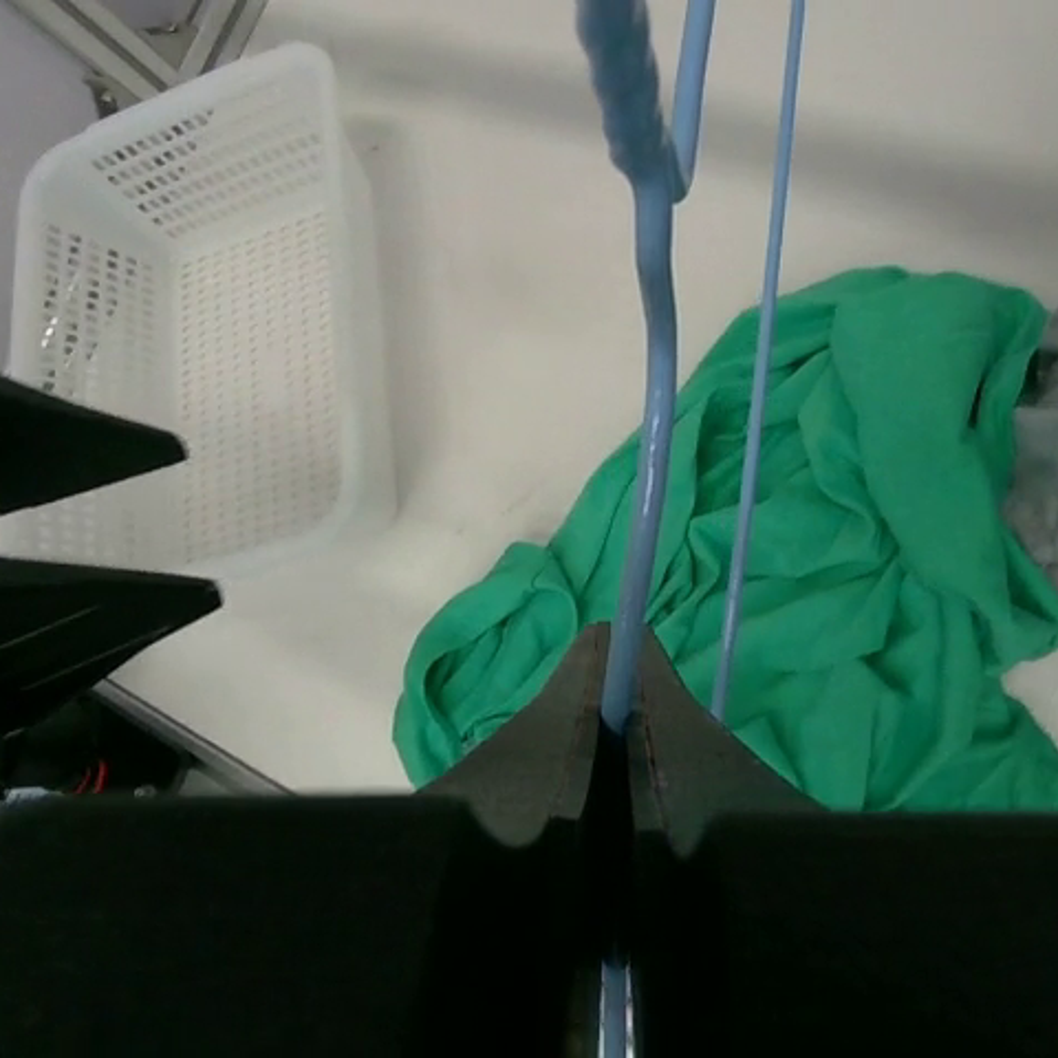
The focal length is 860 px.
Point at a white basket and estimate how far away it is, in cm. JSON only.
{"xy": [195, 298], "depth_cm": 67.4}
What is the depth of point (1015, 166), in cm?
50.2
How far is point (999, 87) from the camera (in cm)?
51.6
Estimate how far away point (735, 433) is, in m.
0.488
